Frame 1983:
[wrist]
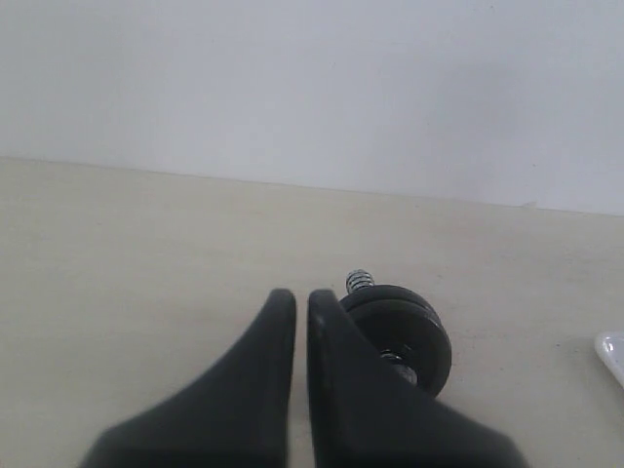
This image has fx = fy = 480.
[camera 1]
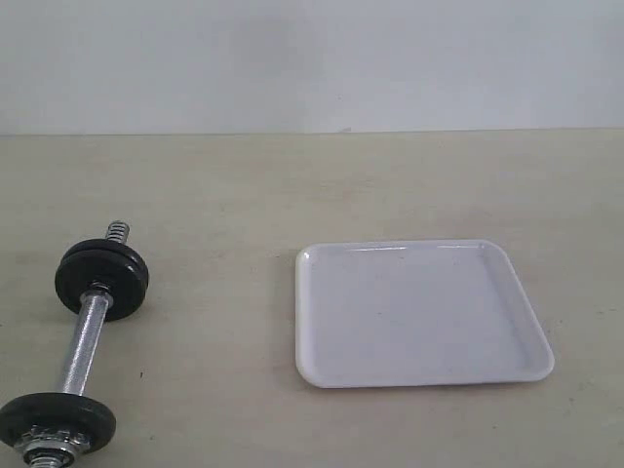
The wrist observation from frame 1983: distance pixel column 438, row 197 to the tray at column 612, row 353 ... 30.9 cm
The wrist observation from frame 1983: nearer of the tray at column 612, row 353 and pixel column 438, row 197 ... the tray at column 612, row 353
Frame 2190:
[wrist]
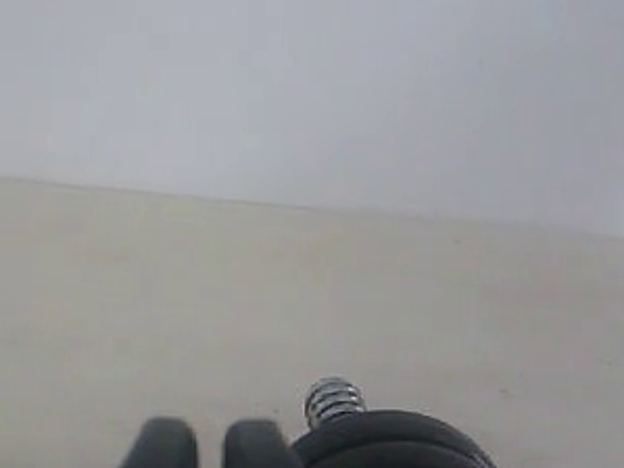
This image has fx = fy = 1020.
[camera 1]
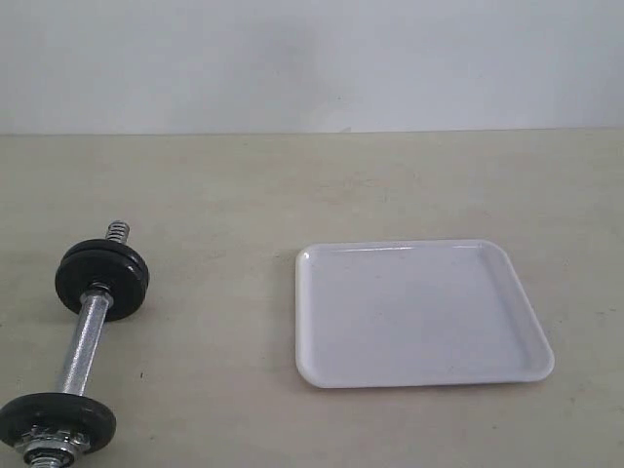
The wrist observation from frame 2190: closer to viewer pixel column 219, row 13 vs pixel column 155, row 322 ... pixel column 155, row 322
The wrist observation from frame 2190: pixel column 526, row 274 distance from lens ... 60.4 cm
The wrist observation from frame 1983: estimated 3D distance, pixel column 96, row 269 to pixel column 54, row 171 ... 26.6 cm
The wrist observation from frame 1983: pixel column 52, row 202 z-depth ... 57.0 cm
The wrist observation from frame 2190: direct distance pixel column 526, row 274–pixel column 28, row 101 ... 31.9 cm
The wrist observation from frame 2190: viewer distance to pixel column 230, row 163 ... 65.3 cm
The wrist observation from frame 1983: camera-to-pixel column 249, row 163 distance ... 65.4 cm
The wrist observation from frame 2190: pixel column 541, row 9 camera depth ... 61.4 cm
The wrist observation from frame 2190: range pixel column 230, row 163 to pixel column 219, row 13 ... 9.7 cm
